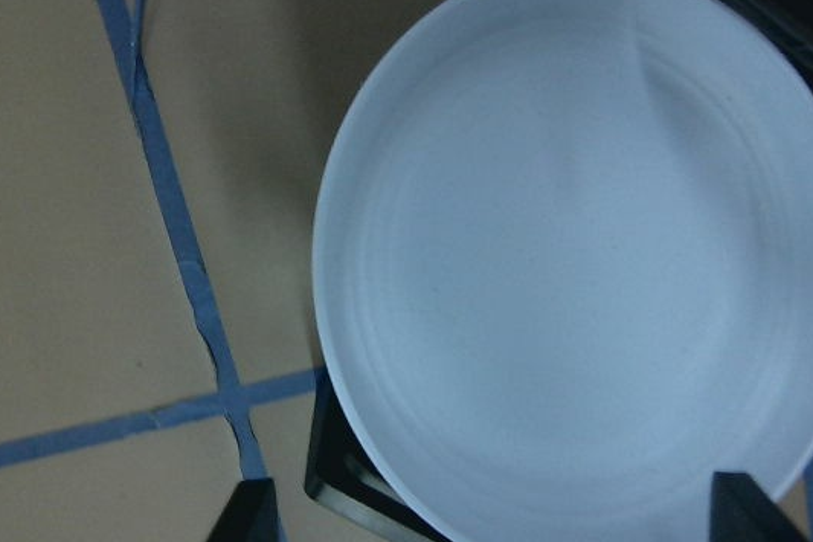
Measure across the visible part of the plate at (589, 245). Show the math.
Actual span ~ 18.1 cm
Edges: (360, 440), (812, 96)
Span in pixels = sqrt((812 - 360)**2 + (440 - 96)**2) = 568 px
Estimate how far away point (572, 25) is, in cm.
23.1
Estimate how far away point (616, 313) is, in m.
0.264
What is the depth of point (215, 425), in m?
0.286
